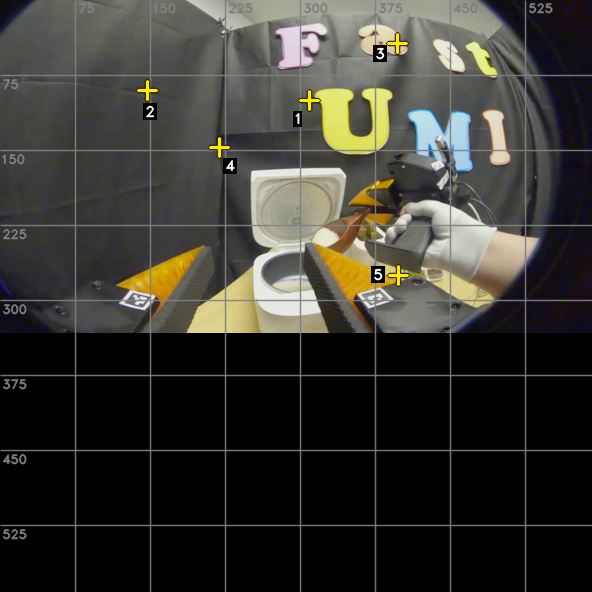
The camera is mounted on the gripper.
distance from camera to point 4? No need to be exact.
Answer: 102 cm
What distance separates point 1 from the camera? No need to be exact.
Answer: 93 cm
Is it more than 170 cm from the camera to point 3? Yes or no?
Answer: no
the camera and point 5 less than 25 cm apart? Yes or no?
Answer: no
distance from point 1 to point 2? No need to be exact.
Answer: 73 cm
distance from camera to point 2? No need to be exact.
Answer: 58 cm
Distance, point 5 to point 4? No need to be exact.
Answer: 108 cm
